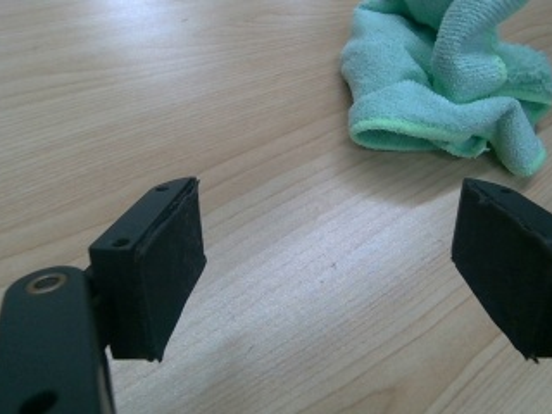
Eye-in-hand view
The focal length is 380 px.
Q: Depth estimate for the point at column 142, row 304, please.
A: Looks like 0.075m.
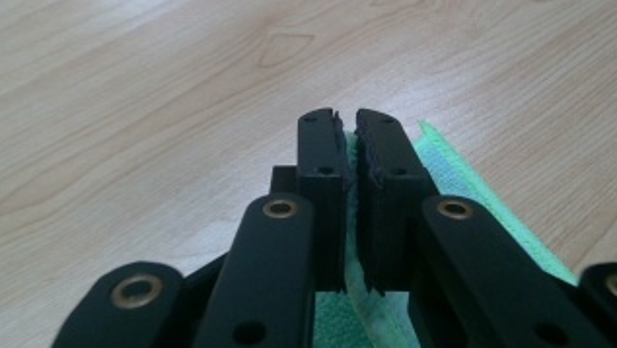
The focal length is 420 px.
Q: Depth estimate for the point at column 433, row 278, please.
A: Looks like 0.076m.
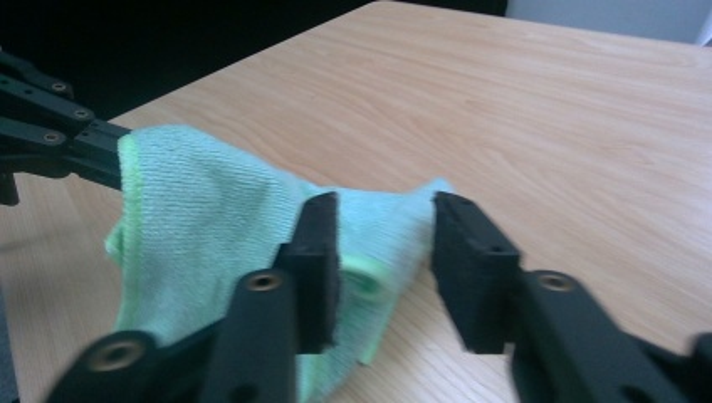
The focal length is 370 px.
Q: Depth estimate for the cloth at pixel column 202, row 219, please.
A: Looks like 0.152m.
